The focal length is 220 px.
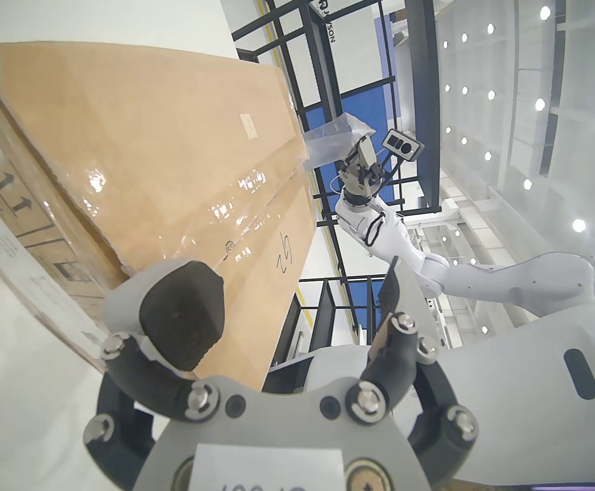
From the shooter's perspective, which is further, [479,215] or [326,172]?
[479,215]

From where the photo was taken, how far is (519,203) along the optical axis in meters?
3.916

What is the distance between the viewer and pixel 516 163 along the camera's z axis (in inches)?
149.20

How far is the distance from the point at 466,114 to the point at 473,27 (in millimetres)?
1508

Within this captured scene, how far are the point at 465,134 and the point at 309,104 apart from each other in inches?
163.21

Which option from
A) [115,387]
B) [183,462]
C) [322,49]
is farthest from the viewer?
[322,49]

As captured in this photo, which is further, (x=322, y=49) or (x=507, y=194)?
(x=507, y=194)

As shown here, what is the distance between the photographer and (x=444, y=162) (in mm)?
5143

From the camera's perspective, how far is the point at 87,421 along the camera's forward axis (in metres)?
0.187

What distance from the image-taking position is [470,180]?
4779 mm

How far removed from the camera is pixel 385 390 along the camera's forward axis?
5.9 cm

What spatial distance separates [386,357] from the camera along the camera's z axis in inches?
2.64

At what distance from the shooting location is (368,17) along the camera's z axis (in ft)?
6.652

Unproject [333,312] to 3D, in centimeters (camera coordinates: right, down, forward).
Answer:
(40.9, 52.4, 186.0)

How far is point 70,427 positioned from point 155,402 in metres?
0.223

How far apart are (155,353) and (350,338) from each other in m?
3.729

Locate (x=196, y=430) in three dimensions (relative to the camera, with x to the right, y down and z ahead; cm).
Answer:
(-2.2, 4.5, 5.3)
